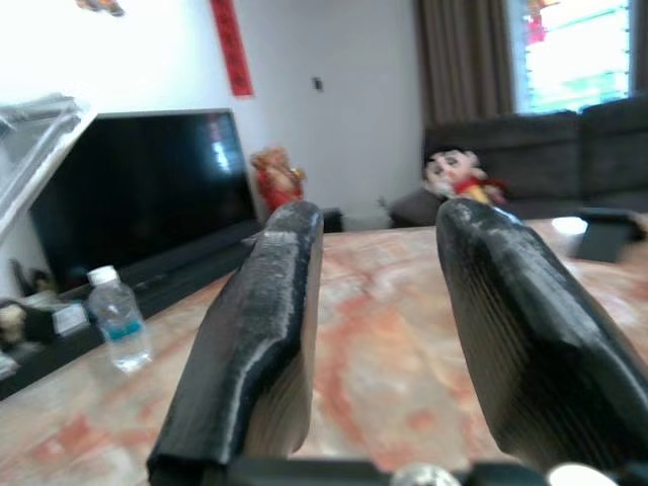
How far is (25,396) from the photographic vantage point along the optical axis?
21.35 inches

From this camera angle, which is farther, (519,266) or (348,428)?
(348,428)

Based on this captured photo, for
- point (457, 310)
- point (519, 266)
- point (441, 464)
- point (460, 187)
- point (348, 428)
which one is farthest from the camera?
point (460, 187)

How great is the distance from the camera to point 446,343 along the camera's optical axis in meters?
0.45

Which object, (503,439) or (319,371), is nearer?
(503,439)

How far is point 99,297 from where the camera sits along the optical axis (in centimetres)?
53.5

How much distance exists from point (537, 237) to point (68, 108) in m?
0.27

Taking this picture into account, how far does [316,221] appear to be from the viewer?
8.6 cm

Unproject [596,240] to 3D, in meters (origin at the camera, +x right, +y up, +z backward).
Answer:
(0.402, -0.004, -0.599)

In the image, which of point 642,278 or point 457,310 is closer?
point 457,310

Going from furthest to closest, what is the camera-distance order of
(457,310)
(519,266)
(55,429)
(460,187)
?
(460,187) > (55,429) > (457,310) > (519,266)

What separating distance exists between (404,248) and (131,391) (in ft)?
1.75

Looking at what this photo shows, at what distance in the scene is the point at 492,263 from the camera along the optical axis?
0.07m

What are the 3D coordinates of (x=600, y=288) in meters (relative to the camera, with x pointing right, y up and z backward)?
(0.342, -0.062, -0.502)

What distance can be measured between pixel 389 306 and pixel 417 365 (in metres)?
0.15

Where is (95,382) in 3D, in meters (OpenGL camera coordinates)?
(-0.292, -0.188, -0.535)

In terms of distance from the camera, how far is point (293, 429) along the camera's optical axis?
6.7 centimetres

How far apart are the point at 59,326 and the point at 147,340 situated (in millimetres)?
782

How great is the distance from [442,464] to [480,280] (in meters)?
0.28

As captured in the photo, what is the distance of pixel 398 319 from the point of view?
0.53 metres

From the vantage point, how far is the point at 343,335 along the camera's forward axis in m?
0.52

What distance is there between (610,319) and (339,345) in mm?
449

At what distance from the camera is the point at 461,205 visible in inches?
3.43
